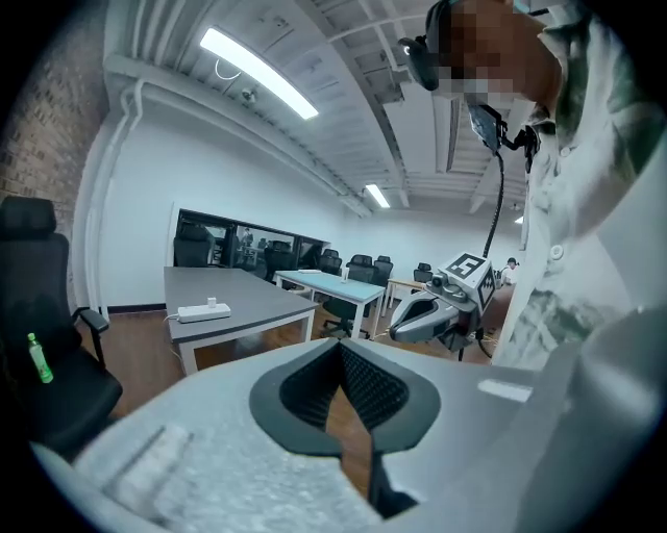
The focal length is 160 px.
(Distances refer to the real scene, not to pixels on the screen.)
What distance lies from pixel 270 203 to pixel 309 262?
1886 mm

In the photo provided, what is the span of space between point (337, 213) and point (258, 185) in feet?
7.395

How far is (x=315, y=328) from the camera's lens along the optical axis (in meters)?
2.012

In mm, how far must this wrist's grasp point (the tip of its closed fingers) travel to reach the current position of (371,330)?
2030

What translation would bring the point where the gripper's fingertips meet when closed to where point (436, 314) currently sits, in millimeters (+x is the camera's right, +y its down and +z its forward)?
(138, 21, 87)

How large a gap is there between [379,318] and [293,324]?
4.841 ft

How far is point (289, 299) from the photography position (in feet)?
3.196

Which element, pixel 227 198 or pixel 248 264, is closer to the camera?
pixel 227 198

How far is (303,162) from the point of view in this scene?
6.713 ft

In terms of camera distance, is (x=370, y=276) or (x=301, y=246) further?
(x=301, y=246)

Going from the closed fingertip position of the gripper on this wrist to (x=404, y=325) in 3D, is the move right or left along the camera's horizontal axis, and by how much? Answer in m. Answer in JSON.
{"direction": "right", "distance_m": 0.089}

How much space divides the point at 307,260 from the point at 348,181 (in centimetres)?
214.6

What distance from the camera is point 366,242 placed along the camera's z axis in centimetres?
418.2

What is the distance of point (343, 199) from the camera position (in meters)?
3.323

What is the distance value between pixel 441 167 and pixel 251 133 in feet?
8.270

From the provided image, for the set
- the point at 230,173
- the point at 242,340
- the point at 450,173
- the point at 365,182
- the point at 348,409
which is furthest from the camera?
the point at 365,182

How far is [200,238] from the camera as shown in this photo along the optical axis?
5.216 feet

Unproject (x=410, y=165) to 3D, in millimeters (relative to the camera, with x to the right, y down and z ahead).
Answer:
(1082, -1418, 1919)

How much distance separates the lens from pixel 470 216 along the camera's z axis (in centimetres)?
287.8

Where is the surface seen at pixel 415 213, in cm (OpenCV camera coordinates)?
(199.5, -122.9, 355.9)

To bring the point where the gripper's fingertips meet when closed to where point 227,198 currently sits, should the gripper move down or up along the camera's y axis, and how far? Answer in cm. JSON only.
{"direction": "up", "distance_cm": 96.0}

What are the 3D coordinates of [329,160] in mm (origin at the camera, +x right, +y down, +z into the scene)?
(-92, -1931, 2648)

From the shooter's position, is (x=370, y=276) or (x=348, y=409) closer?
(x=348, y=409)

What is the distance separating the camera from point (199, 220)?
1.715 metres

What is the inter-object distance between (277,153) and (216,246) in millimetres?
1634

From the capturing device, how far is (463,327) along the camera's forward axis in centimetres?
19.6

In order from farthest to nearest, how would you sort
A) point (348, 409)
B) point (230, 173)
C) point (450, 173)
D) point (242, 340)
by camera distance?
point (450, 173), point (230, 173), point (242, 340), point (348, 409)
